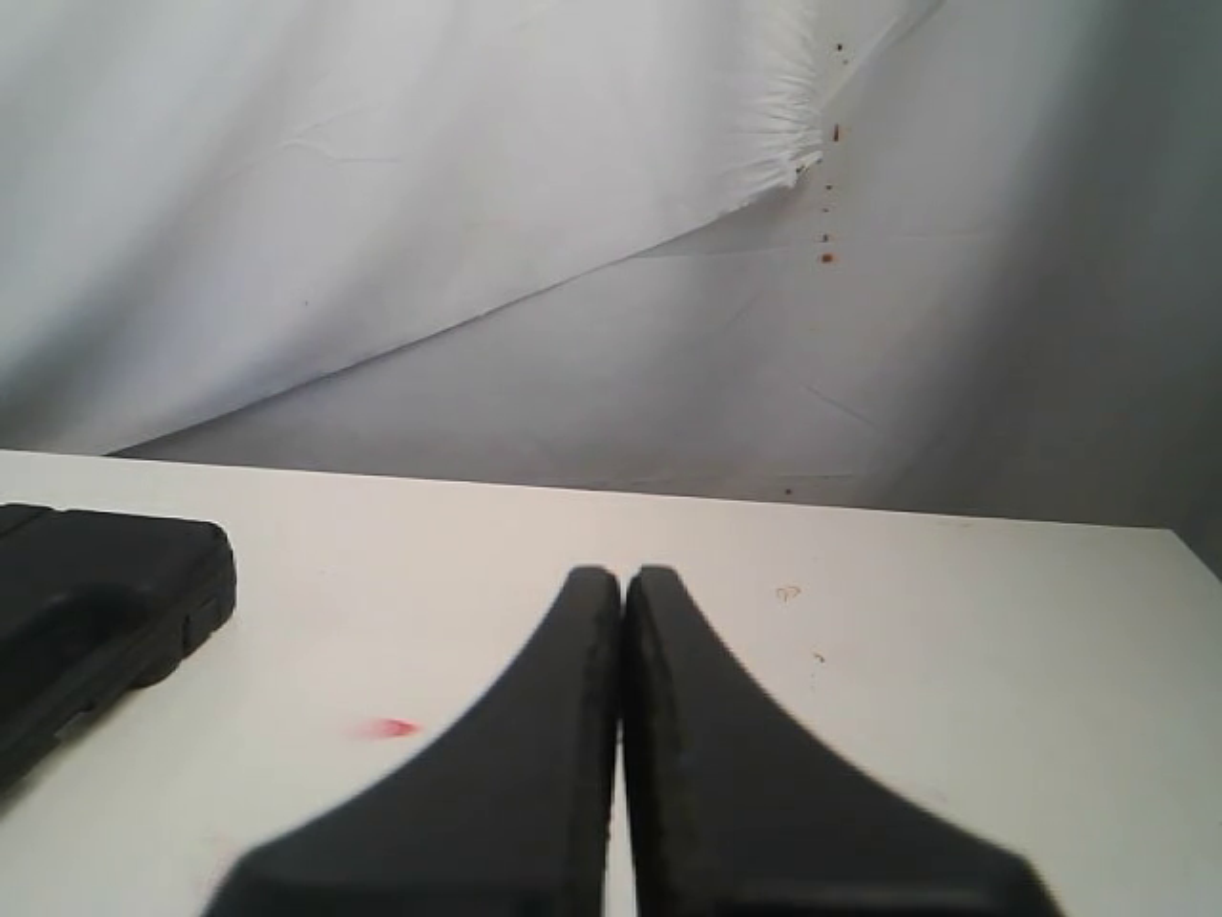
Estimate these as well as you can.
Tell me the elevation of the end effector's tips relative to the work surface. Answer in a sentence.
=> The fingertips are 23.3 cm off the work surface.
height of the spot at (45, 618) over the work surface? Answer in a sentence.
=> Relative to the work surface, the height of the spot at (45, 618) is 4.8 cm.
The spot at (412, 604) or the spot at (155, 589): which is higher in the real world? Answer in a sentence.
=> Of the spot at (412, 604) and the spot at (155, 589), the spot at (155, 589) is higher.
